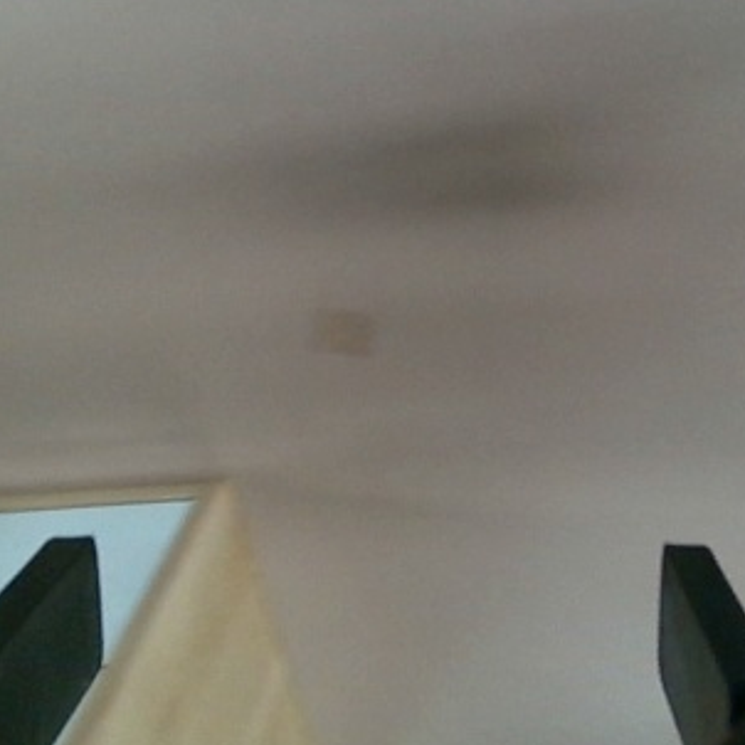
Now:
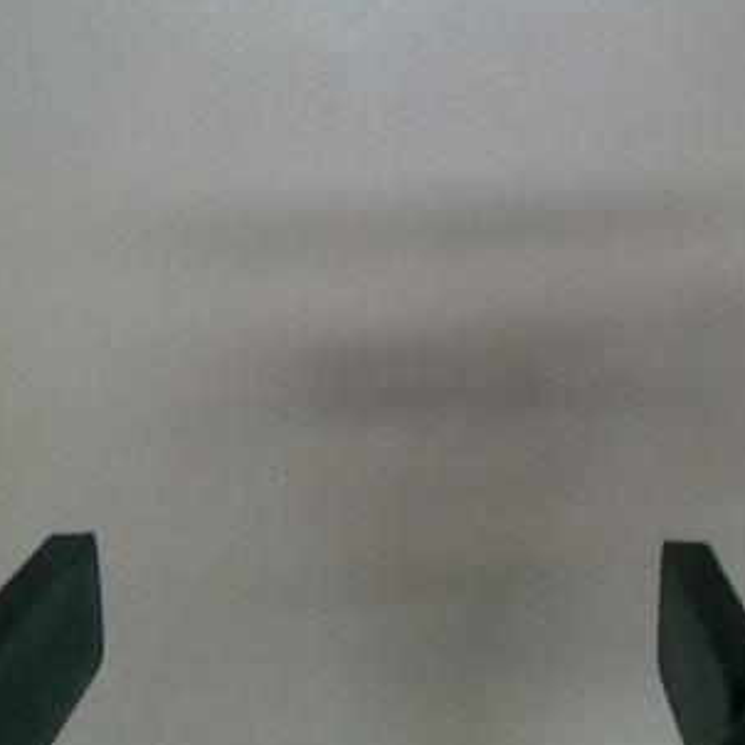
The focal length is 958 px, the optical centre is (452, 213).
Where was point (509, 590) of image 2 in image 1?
out of view
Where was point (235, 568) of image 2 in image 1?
out of view
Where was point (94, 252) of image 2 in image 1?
[725, 324]
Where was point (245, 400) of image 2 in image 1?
out of view
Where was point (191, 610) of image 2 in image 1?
out of view
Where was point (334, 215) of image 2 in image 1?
out of view
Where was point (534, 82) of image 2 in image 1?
out of view
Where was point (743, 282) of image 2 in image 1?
out of view
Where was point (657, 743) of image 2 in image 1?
out of view
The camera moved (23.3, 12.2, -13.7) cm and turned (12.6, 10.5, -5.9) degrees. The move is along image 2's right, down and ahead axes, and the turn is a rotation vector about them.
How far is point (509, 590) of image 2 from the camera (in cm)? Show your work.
Same point in image 1: out of view, so can't triangulate
Depth: about 57.9 cm
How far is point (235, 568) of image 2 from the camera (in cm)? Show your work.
Same point in image 1: out of view, so can't triangulate
Depth: about 57.0 cm
